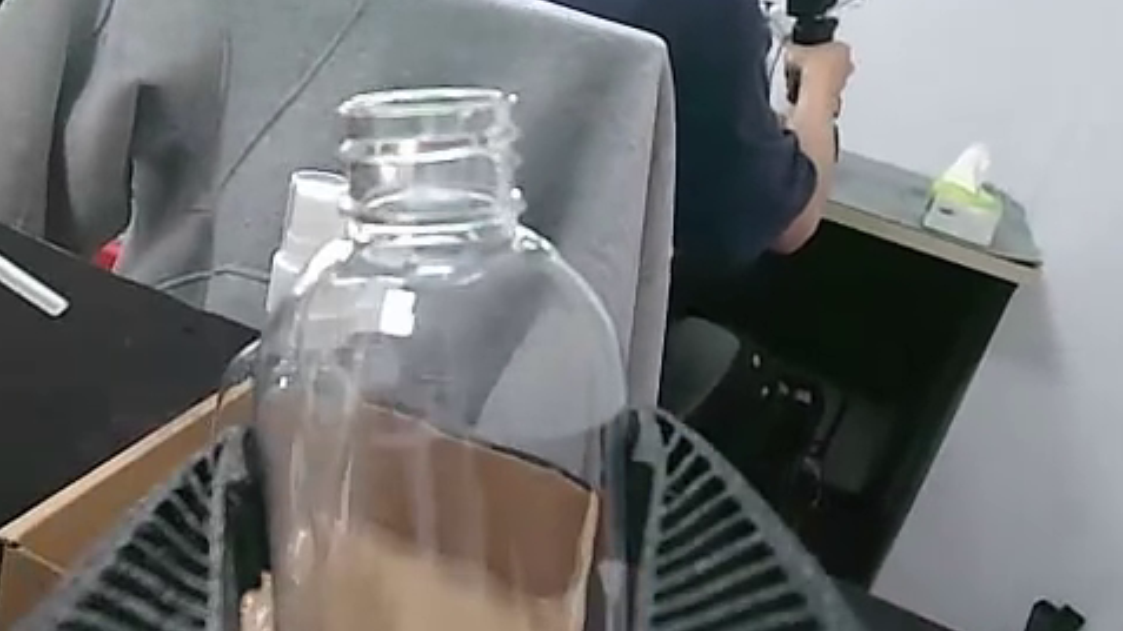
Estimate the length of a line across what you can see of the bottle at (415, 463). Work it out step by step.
True span ~ 4.0 cm
Endpoints: (257, 463), (608, 463)
Apparent span = 608 - 257 = 351 px
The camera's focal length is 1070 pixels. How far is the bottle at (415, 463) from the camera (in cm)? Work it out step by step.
Depth = focal length * true span / apparent span = 1070 * 4.0 / 351 = 12.2 cm
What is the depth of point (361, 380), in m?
0.12
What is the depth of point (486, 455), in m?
0.12
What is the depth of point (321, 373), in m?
0.12
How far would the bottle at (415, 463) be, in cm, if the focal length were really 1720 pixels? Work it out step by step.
Depth = focal length * true span / apparent span = 1720 * 4.0 / 351 = 19.6 cm
